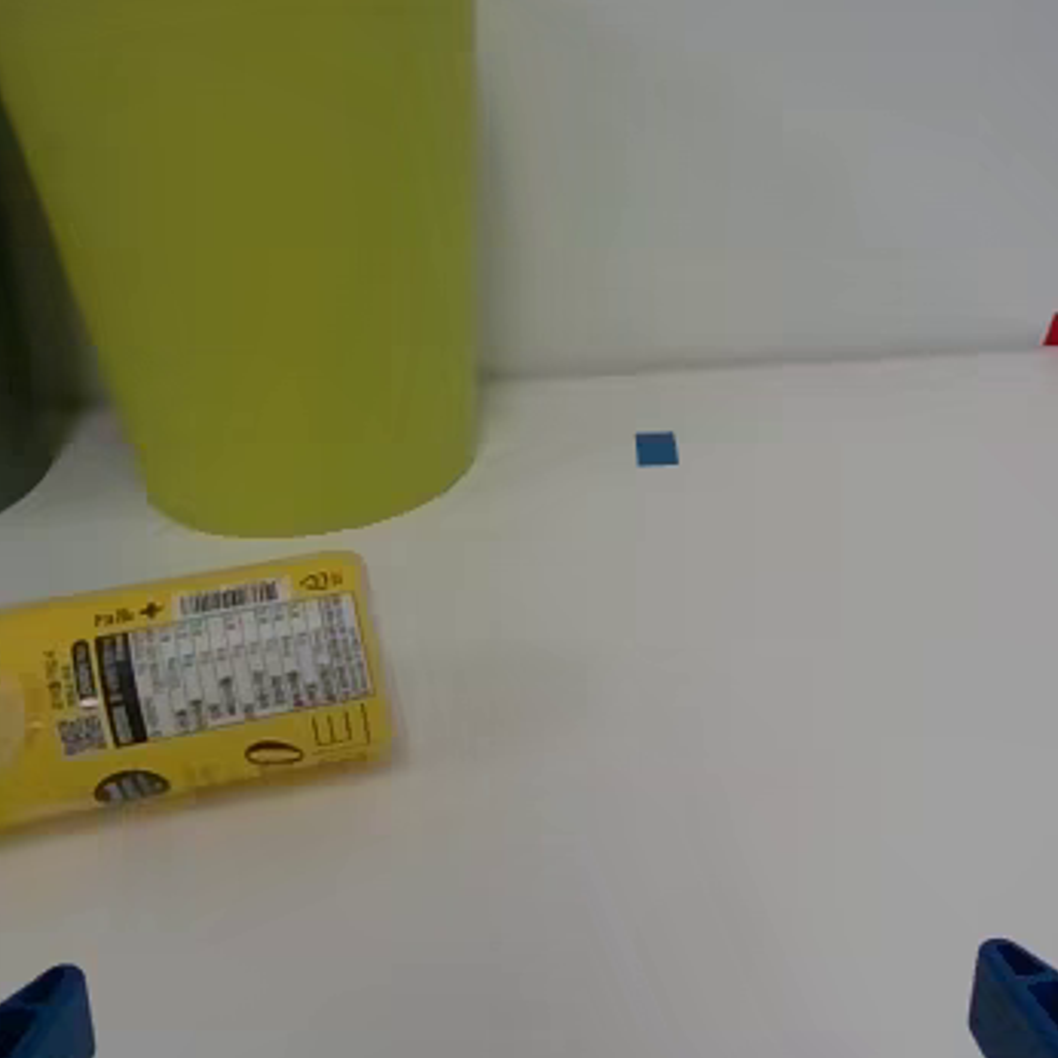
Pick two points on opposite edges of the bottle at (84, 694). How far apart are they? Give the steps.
True size ~ 5.9 cm
Edges: (68, 599), (104, 801)
Apparent size = sqrt((104 - 68)**2 + (801 - 599)**2) = 205 px
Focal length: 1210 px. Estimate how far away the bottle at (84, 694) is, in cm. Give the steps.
Depth = focal length * true size / apparent size = 1210 * 5.9 / 205 = 34.8 cm
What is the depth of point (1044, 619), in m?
0.426
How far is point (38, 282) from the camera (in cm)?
59.6
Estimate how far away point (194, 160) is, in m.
0.414
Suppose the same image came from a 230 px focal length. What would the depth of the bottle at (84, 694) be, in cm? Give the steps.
Depth = focal length * true size / apparent size = 230 * 5.9 / 205 = 6.6 cm
